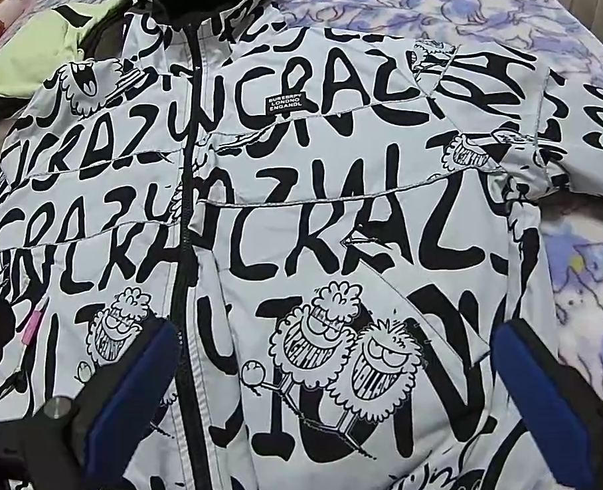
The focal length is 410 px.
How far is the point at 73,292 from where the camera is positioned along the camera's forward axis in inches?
12.59

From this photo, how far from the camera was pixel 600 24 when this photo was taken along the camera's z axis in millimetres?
795

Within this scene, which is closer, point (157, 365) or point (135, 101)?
point (157, 365)

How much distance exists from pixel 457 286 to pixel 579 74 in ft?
1.14

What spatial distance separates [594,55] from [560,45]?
5.1 centimetres

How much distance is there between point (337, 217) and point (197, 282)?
12.8cm

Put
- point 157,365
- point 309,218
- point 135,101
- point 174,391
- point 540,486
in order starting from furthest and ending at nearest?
point 135,101 > point 309,218 > point 174,391 > point 540,486 > point 157,365

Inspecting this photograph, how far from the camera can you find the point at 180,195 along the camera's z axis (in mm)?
394

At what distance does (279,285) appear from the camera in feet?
0.95

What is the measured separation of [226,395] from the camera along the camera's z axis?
0.26 metres

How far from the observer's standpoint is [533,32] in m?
0.43

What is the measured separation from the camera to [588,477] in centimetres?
5.3

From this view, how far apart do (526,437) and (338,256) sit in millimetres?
188

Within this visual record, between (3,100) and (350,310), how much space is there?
22.96 inches

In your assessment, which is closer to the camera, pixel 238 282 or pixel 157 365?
pixel 157 365

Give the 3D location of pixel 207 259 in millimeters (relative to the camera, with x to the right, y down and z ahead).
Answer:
(-76, 13, 326)

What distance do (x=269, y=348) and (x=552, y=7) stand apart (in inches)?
24.07

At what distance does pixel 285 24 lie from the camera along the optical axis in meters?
0.50

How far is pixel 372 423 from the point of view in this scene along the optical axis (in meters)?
0.23

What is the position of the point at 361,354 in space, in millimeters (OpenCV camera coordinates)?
(37, 70, 252)

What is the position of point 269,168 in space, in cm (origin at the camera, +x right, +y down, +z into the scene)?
(-3.2, -7.3, 38.8)

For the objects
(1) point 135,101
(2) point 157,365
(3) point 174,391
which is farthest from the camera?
(1) point 135,101
